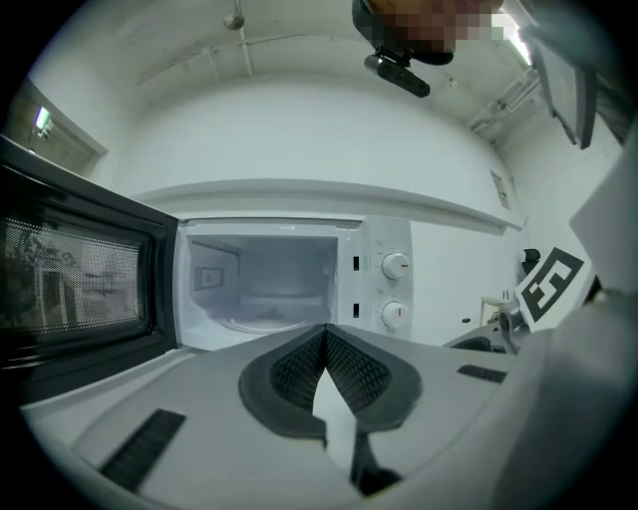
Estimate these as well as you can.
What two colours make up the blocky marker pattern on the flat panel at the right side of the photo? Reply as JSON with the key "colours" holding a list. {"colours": ["black", "white"]}
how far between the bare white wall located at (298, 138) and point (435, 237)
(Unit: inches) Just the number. 52
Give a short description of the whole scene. A wide-angle view looks past a gripper with dark textured pads towards a white microwave whose door stands open to the left. The room has plain white walls with pipes along the ceiling. Part of a person with a pixelated face appears at the top, and a patterned marker is on the right.
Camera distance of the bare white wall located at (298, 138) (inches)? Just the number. 35
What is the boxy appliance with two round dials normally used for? Heating or cooking food
